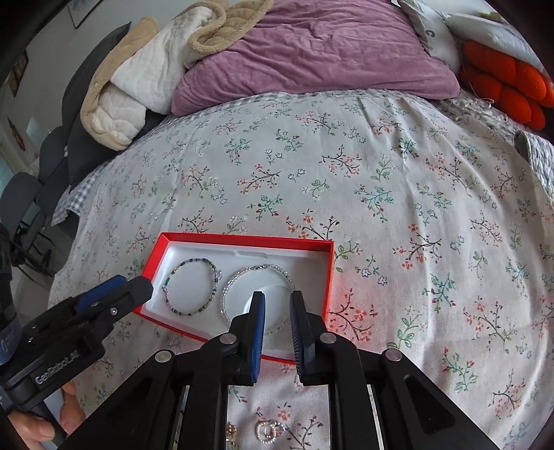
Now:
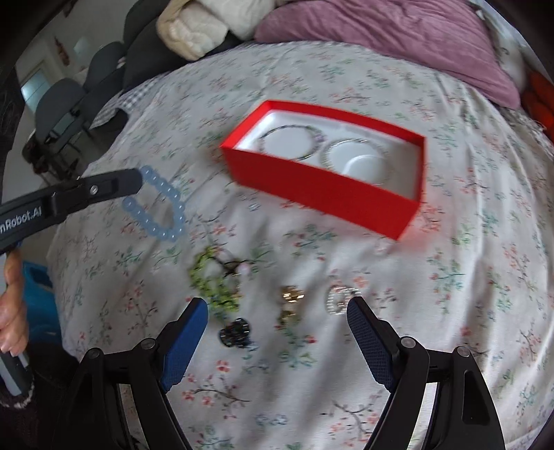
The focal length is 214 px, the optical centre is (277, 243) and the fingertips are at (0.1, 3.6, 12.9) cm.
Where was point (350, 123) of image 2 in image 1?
[244, 247]
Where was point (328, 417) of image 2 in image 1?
out of view
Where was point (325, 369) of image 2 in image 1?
out of view
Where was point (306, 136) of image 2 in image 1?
[204, 274]
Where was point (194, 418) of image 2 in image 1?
out of view
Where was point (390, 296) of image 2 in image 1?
[315, 423]
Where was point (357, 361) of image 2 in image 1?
out of view
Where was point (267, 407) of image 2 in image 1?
out of view
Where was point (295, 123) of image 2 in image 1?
[193, 256]
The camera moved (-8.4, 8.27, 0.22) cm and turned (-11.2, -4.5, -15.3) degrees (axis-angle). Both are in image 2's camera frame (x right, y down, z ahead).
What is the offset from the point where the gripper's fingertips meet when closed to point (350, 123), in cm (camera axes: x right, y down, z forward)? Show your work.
In image 1: (244, 247)
Lens distortion: too large to triangulate
Depth ≈ 18.4 cm
Right of the camera ≈ 7.5 cm
Down from the camera ≈ -12.3 cm
From the fingertips = (right, down, depth) - fingertips = (7.5, -12.3, 18.4) - (0.1, 3.6, 12.9) = (7.4, -15.9, 5.5) cm
Between the fingers? no
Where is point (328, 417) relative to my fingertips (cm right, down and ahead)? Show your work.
In image 1: out of view, so can't triangulate
Depth ≈ 11.3 cm
Right of the camera ≈ 3.7 cm
Down from the camera ≈ 12.6 cm
From the fingertips = (right, down, depth) - fingertips = (3.7, 12.6, 11.3) - (0.1, 3.6, 12.9) = (3.6, 9.0, -1.6) cm
Between the fingers? no
